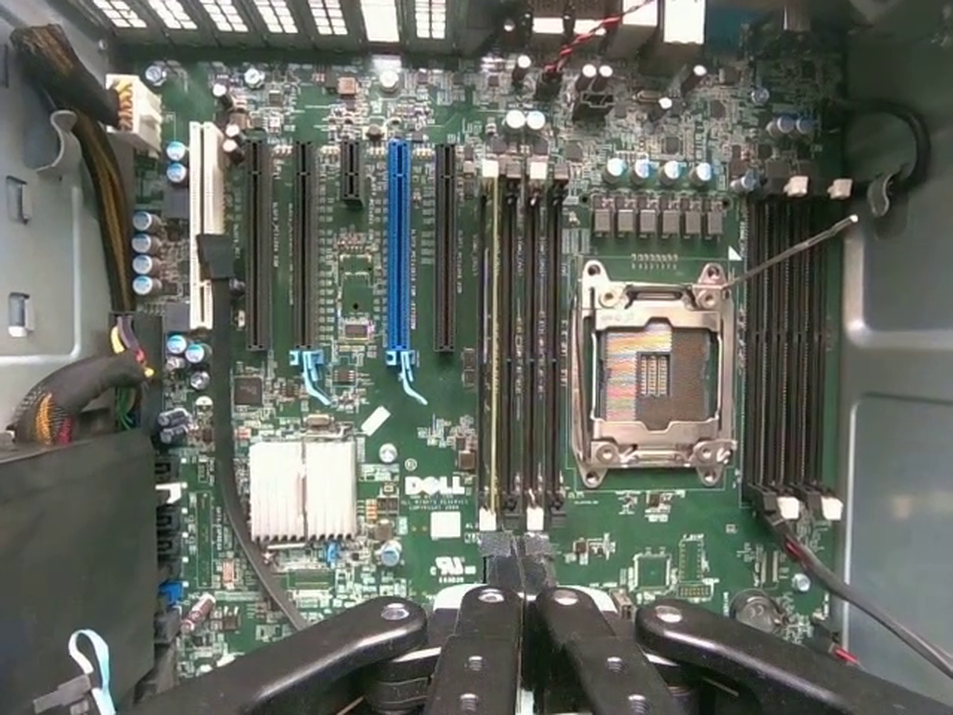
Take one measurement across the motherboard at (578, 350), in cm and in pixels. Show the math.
Actual size: about 30.5 cm
Edges: (166, 368), (837, 339)
Size in pixels = sqrt((837 - 166)^2 + (368 - 339)^2) = 672 px
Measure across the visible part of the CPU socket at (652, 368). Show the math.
Actual size: about 8.3 cm
Edges: (651, 284), (654, 467)
Size in pixels = sqrt((654 - 651)^2 + (467 - 284)^2) = 183 px
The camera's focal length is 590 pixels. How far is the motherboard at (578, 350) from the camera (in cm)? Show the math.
Depth = focal length * actual size / size in pixels = 590 * 30.5 / 672 = 26.8 cm
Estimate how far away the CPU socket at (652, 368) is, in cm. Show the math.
Depth = focal length * actual size / size in pixels = 590 * 8.3 / 183 = 26.8 cm
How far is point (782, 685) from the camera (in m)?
0.084
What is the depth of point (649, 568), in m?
0.274
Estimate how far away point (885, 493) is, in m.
0.253
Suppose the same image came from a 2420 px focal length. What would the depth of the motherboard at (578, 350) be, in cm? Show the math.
Depth = focal length * actual size / size in pixels = 2420 * 30.5 / 672 = 109.8 cm
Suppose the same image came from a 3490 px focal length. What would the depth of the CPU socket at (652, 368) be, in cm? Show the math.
Depth = focal length * actual size / size in pixels = 3490 * 8.3 / 183 = 158.3 cm
